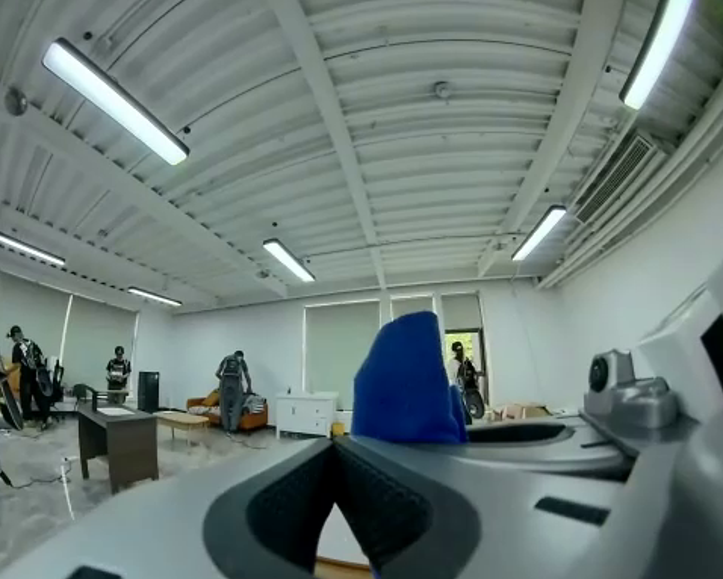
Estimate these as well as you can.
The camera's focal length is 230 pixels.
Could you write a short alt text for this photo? A wide-angle view past a gripper holding something blue, with several people working in a large white room with furniture.
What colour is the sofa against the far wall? Orange
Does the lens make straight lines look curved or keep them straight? Curved, like a fisheye lens
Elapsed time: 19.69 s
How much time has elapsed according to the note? 19.69 s
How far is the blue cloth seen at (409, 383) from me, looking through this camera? Depth: 11cm.
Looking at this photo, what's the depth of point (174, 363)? Estimated at 406cm.
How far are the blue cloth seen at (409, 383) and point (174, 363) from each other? They're about 604cm apart.
